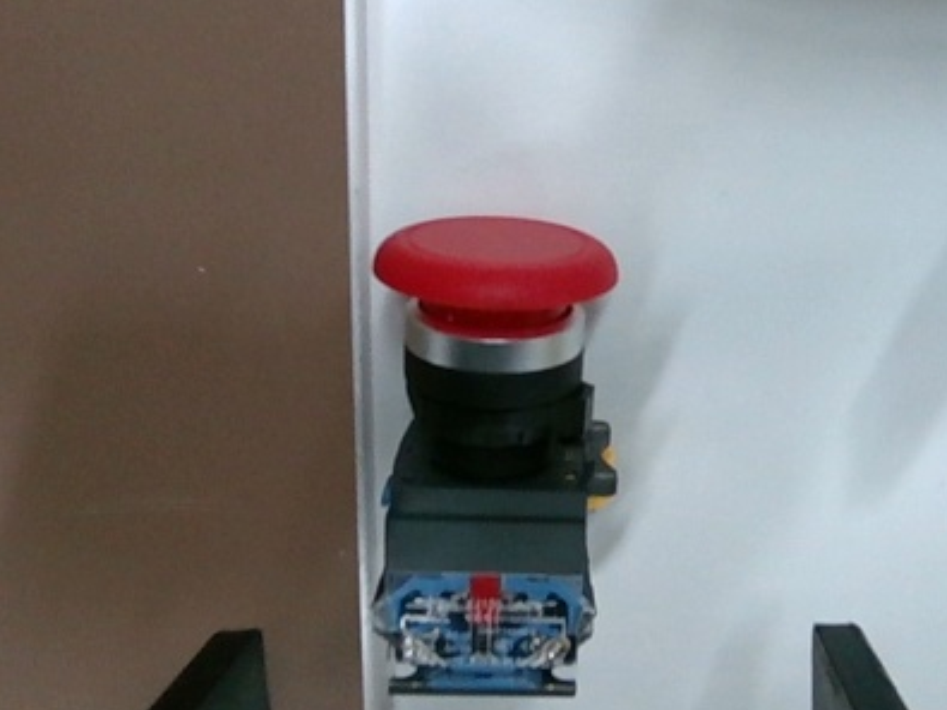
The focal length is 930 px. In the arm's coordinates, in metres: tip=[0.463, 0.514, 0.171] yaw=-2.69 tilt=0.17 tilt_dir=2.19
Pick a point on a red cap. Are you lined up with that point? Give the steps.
Red cap: pixel (485, 277)
Spot straight below the gripper: (540, 607)
Offset right in the picture ≈ -0.009 m
Offset up in the picture ≈ 0.062 m
Picture right, in the arm's axes = (cos(yaw), sin(yaw)) = (cos(-2.69), sin(-2.69)) = (-0.900, -0.436)
Picture up, in the arm's axes = (-sin(yaw), cos(yaw)) = (0.436, -0.900)
Move = offset right × picture right + offset up × picture up = -0.009 × (-0.900, -0.436) + 0.062 × (0.436, -0.900) = (0.035, -0.052) m
Goal = tip + move = (0.463, 0.514) + (0.035, -0.052) = (0.498, 0.462) m
Length of the move = √(0.035² + (-0.052)²) = 0.063 m
Lined up (within 0.02 m)? 0.063 ≥ 0.02, so no
